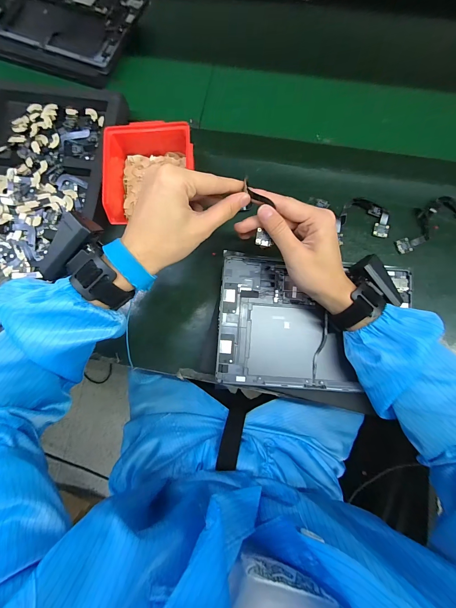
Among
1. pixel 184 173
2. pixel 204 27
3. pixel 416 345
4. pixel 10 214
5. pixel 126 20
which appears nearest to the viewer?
pixel 184 173

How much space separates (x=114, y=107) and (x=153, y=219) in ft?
0.988

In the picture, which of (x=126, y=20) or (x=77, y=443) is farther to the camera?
(x=77, y=443)

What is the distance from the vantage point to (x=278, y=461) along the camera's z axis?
431mm

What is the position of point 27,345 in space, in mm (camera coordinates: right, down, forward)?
(-172, 35, 229)

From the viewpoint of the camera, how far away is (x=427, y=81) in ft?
2.322

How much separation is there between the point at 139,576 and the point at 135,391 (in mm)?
374

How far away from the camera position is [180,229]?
251 millimetres

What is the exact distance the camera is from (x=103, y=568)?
18.7cm

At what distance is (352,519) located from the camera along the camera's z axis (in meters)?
0.307

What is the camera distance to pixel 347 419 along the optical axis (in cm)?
49.6

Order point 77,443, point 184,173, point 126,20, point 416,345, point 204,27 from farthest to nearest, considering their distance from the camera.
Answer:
point 77,443, point 204,27, point 126,20, point 416,345, point 184,173

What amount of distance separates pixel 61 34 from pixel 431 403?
0.780 meters

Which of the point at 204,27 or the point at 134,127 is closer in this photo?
the point at 134,127

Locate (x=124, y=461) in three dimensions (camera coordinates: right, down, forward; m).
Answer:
(-0.191, 0.290, 0.490)

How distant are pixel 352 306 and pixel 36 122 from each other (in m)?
0.550

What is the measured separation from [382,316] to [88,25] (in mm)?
668

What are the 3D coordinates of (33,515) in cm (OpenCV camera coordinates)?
(-15.2, 16.6, 20.9)

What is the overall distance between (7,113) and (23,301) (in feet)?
1.315

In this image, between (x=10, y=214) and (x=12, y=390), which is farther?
(x=10, y=214)

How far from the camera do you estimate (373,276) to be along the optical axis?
1.055 feet

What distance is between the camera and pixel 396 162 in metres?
0.384

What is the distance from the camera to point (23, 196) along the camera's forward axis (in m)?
0.407
